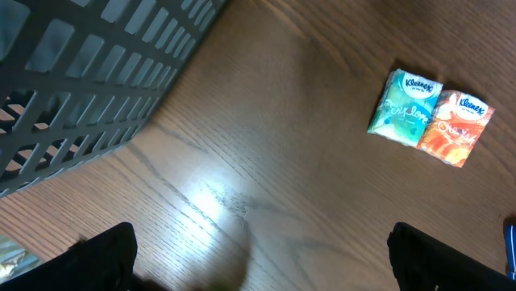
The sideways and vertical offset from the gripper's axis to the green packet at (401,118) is 155 mm to the right and 26 mm down.
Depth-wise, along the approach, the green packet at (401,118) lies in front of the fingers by 198 mm.
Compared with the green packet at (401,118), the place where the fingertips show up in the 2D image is lower.
